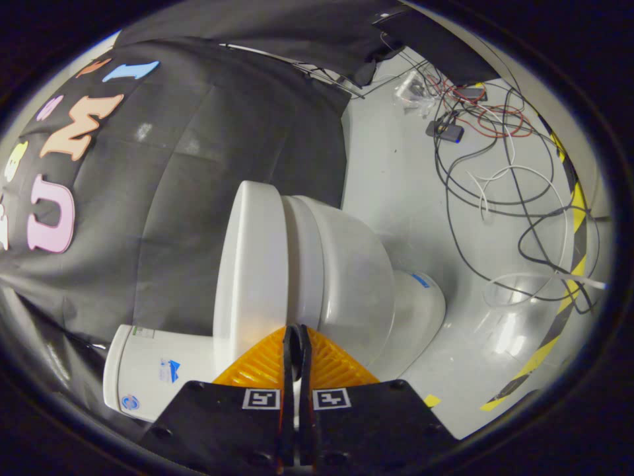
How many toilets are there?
There is one toilet.
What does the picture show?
It shows a fisheye view of a gripper in front of a white toilet, with black cloth on one side and loose cables on the other.
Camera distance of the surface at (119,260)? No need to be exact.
18 in
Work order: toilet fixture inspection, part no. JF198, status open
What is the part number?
JF198
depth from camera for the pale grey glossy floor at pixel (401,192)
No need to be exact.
23 in
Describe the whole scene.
A white toilet stands on a glossy grey floor in front of a black cloth hung with colourful letters. Tangled black, white and red cables lie on the floor to the right, near yellow and black striped tape. A gripper with orange ribbed fingers reaches in from the bottom.
